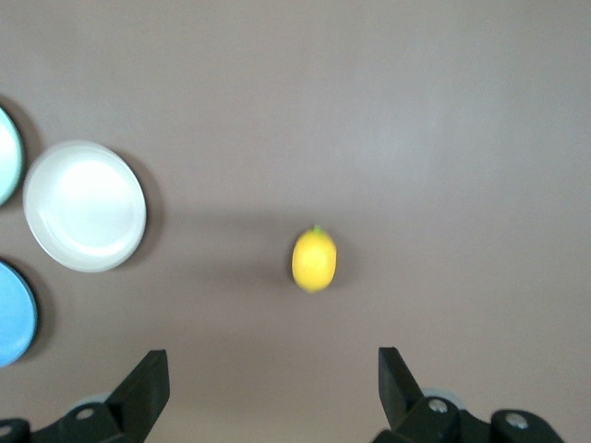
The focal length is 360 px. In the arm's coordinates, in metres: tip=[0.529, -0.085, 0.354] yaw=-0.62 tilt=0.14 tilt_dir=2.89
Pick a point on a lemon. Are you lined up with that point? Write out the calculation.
Lemon: pixel (315, 249)
Going straight down, the gripper lands at: (320, 222)
Offset right in the picture ~ -0.004 m
Offset up in the picture ~ -0.025 m
Picture right, in the arm's axes = (cos(yaw), sin(yaw)) = (cos(-0.62), sin(-0.62)) = (0.814, -0.581)
Picture up, in the arm's axes = (-sin(yaw), cos(yaw)) = (0.581, 0.814)
Move = offset right * picture right + offset up * picture up = -0.004 * (0.814, -0.581) + (-0.025) * (0.581, 0.814) = (-0.018, -0.018) m
Target = tip + move = (0.529, -0.085) + (-0.018, -0.018) = (0.511, -0.103) m
Distance to move = sqrt((-0.018)**2 + (-0.018)**2) = 0.025 m
Lined up (within 0.02 m)? 0.025 >= 0.02, so no
